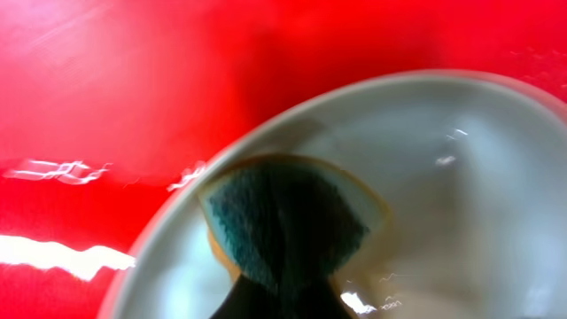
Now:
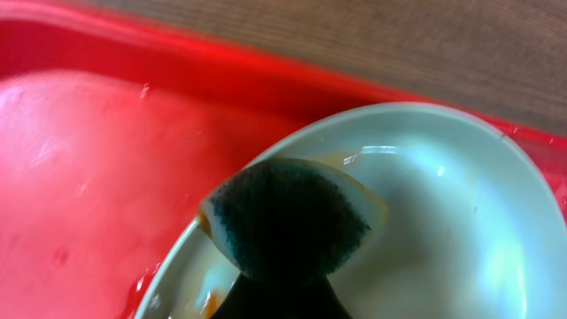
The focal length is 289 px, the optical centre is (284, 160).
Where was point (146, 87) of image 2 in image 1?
out of view
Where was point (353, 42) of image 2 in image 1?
out of view
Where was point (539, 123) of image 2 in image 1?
out of view
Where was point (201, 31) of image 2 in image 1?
out of view
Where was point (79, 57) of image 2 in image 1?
out of view
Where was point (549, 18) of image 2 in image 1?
out of view
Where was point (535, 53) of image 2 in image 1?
out of view
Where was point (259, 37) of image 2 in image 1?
out of view
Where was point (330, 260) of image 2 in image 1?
on the gripper
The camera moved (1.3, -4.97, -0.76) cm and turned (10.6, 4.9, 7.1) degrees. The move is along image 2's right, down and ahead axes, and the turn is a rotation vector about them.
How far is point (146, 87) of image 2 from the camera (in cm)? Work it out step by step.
Same point in image 1: out of view, so can't triangulate
Estimated depth ≈ 8.8 cm
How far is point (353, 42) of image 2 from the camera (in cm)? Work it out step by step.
Same point in image 1: out of view, so can't triangulate
Estimated depth ≈ 11.3 cm
